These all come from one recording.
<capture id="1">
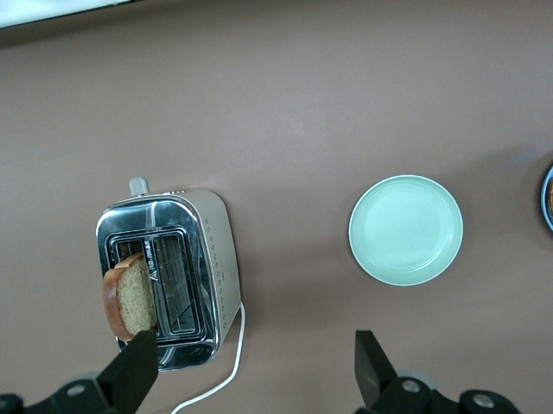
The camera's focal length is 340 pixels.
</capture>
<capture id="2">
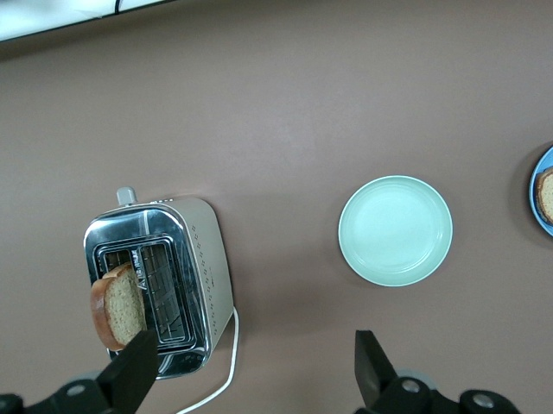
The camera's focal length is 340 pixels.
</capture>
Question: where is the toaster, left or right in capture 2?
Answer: left

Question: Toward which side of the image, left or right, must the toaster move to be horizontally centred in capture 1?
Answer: right

